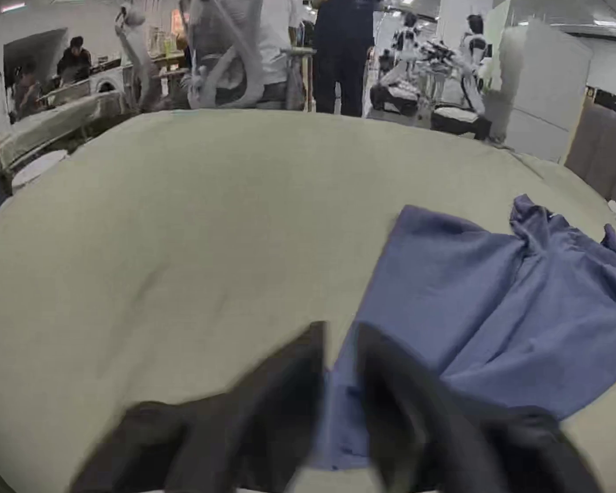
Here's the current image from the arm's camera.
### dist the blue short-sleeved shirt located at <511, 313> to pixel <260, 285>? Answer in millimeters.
274 mm

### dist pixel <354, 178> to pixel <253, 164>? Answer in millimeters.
199 mm

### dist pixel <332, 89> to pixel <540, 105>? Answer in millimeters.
2728 mm

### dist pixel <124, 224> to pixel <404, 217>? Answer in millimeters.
413 mm

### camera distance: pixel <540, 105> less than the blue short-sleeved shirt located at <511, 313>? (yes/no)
No

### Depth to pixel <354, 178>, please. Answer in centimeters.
43.9 cm

